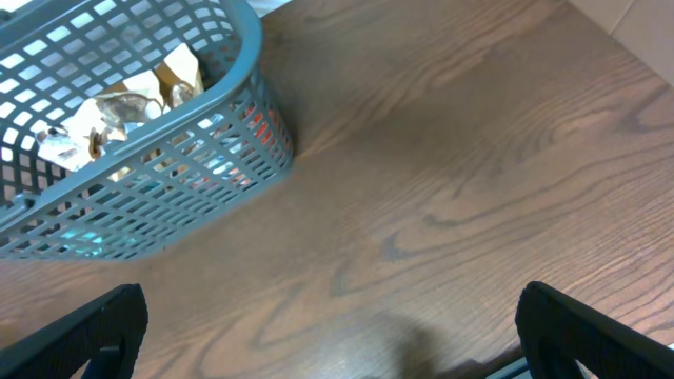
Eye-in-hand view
Operator: Can you tell me which is farther away, point [265, 68] or point [376, 335]?
Robot: point [265, 68]
Operator: Report the depth value at point [76, 205]. [centimetres] Just the number.
Robot: 35.7
Operator: Depth to point [193, 305], please. [centimetres] Just the number.
Robot: 53.3
Operator: Estimate the camera's range to point [628, 282]. [centimetres] Just the number.
Robot: 42.2
